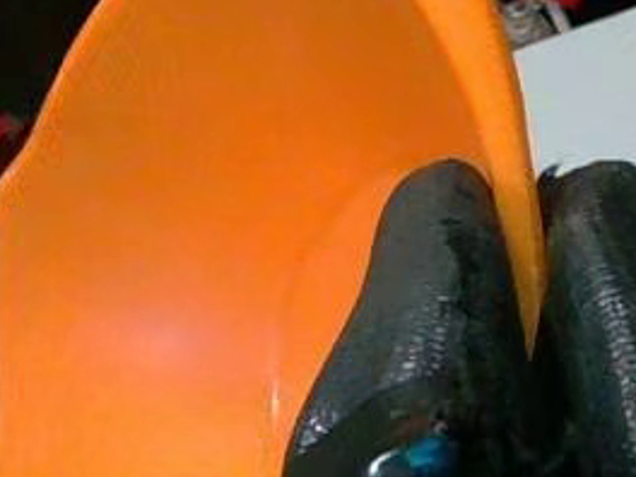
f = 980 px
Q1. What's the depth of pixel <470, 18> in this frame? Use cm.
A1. Approximately 8.8 centimeters.

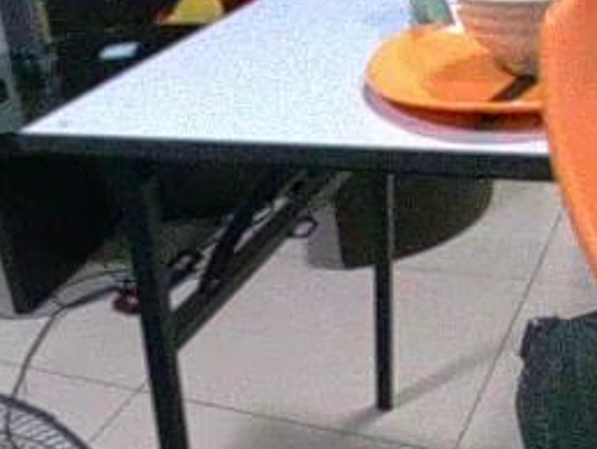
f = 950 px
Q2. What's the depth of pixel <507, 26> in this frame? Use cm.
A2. Approximately 65.5 centimeters.

